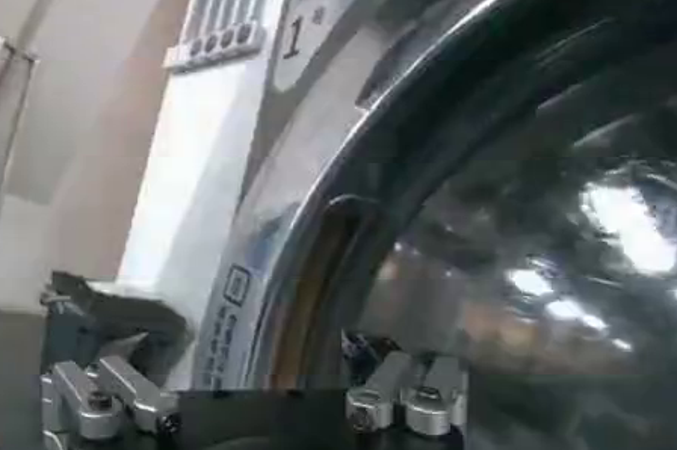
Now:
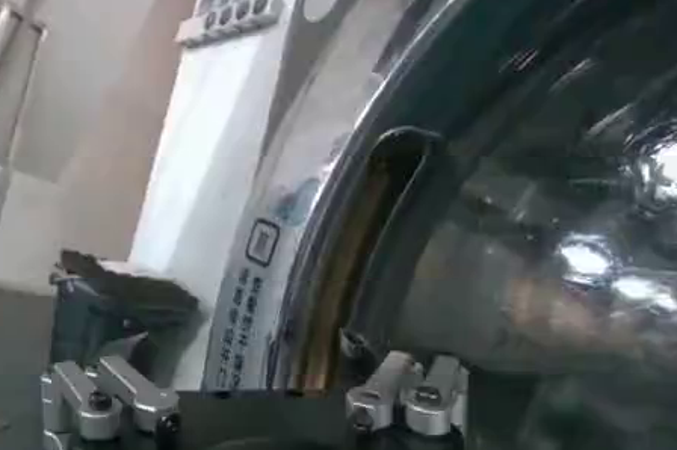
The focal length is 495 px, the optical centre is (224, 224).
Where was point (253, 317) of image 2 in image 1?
[229, 348]
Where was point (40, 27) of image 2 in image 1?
[31, 58]
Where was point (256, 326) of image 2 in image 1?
[232, 355]
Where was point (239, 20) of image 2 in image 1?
[224, 48]
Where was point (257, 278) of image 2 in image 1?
[232, 315]
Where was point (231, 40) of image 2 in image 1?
[216, 66]
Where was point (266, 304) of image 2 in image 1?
[240, 336]
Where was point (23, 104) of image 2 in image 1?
[15, 132]
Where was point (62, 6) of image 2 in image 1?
[54, 38]
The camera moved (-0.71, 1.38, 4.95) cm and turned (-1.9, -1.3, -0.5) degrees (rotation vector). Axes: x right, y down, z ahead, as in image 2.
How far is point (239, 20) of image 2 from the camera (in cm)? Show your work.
In image 1: (224, 48)
Lens distortion: small
Corrected for the turn = (224, 48) rotated by (1.9, 1.3, 0.5) degrees = (237, 29)
Disparity in y = 29 − 20 = 9 px, too small to triangulate
Depth ≈ 167.4 cm
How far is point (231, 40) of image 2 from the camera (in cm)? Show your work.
In image 1: (216, 66)
Lens distortion: small
Corrected for the turn = (216, 66) rotated by (1.9, 1.3, 0.5) degrees = (229, 48)
Disparity in y = 48 − 40 = 8 px, too small to triangulate
Depth ≈ 179.8 cm
